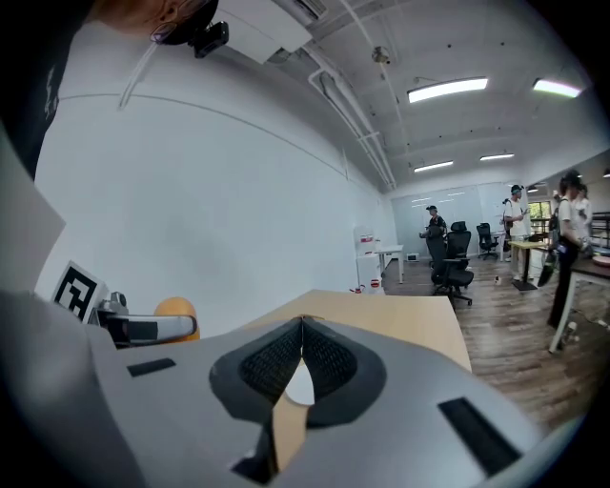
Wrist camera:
A string stretched from the surface at (345,115) to the surface at (294,225) would measure 1569 millimeters.
From the viewpoint, the surface at (408,238) is farther than the surface at (294,225) by approximately 2999 millimeters.
Judging by eye, the surface at (341,288) is 1633 millimeters from the camera.
Going straight from the surface at (274,190) to the surface at (192,162) covers 549 millimeters.
The distance of the surface at (341,288) from the surface at (408,238) is about 3887 millimeters.
The estimated depth of the surface at (345,115) from the camera is 1382 millimeters.
Between the surface at (274,190) and the surface at (192,162), the lens is nearest to the surface at (192,162).
From the viewpoint of this photo, the surface at (285,190) is 1056 millimeters away.
